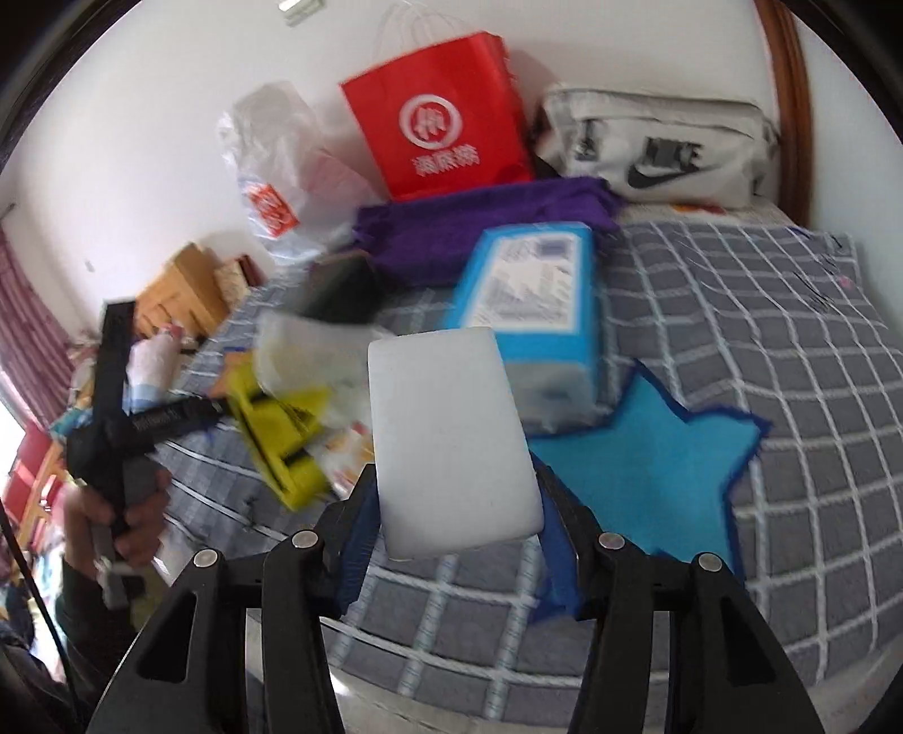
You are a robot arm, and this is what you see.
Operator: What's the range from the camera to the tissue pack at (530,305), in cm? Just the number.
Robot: 19.8
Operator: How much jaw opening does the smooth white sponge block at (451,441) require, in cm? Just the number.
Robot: 4.4
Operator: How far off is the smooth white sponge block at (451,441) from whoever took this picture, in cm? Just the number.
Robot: 10.0
